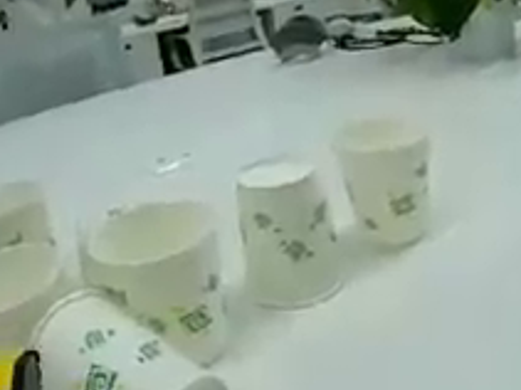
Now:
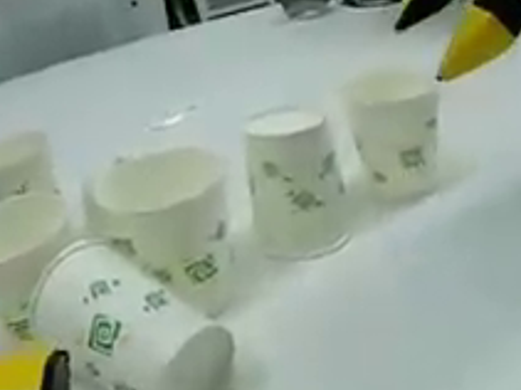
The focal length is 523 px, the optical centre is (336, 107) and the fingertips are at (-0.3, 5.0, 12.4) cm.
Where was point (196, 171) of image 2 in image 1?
[188, 224]
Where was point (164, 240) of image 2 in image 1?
[157, 292]
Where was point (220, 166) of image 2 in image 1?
[212, 219]
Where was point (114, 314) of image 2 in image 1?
[110, 365]
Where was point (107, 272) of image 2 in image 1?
[102, 323]
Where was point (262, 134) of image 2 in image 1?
[254, 186]
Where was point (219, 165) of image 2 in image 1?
[210, 218]
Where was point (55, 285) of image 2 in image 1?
[51, 334]
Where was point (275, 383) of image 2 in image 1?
out of view
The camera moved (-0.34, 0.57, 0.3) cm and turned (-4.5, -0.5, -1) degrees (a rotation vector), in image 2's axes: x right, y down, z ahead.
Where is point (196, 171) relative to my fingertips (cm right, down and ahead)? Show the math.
Match in image 1: (188, 224)
Lens distortion: small
With the camera's turn undone = (188, 224) rotated by (4.5, 0.5, 1) degrees = (193, 179)
Parallax in y = 179 - 171 = 8 px, too small to triangulate
Depth by eye: about 27.8 cm
Right of the camera: about -7.7 cm
Down from the camera: about 3.5 cm
Offset = (right, down, depth) - fingertips = (-7.7, 3.5, 27.8) - (-0.3, 5.0, 12.4) = (-7.4, -1.5, 15.4) cm
Between the fingers? no
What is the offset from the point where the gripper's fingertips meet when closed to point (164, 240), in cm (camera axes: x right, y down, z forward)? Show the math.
Match in image 1: (157, 292)
Lens distortion: too large to triangulate
Depth by eye: about 24.9 cm
Right of the camera: about -8.7 cm
Down from the camera: about 6.8 cm
Offset = (right, down, depth) - fingertips = (-8.7, 6.8, 24.9) - (-0.3, 5.0, 12.4) = (-8.4, 1.8, 12.5) cm
Between the fingers? no
